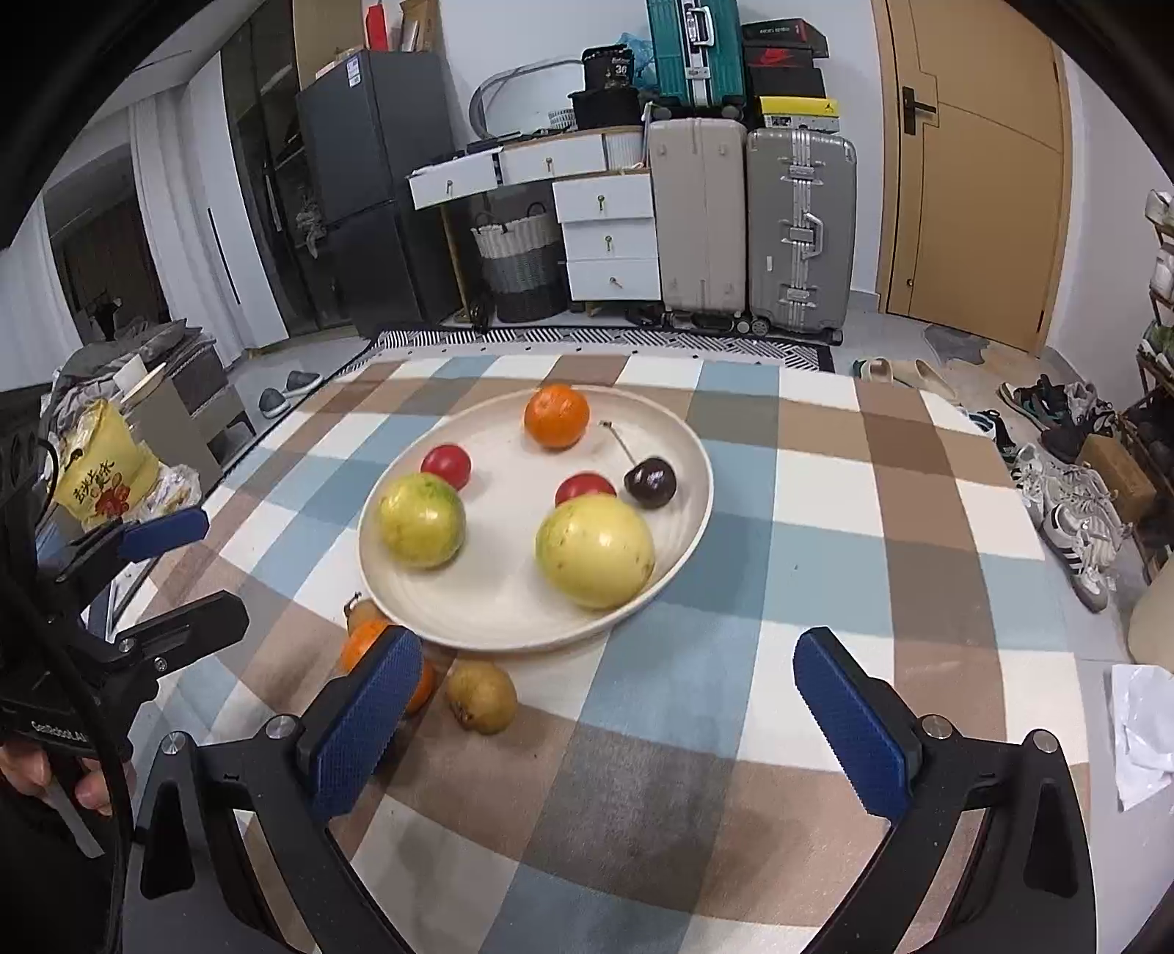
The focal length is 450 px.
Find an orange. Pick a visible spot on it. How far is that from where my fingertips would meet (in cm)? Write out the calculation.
Where the fingertips would meet: pixel (612, 633), depth ≈ 12.9 cm
Orange: pixel (556, 419), depth ≈ 27.2 cm
Forward = object depth - fingertip depth = 27.2 - 12.9 = 14.3 cm
Right of the fingertips ≈ -3.3 cm
Down from the fingertips ≈ -9.2 cm
Distance = √(forward² + right² + down²) = √(14.3² + (-3.3)² + (-9.2)²) = 17.3 cm
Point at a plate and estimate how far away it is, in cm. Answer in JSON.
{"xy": [491, 601], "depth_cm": 21.3}
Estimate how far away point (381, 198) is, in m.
1.384
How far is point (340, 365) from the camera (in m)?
1.770
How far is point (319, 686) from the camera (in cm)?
18.5
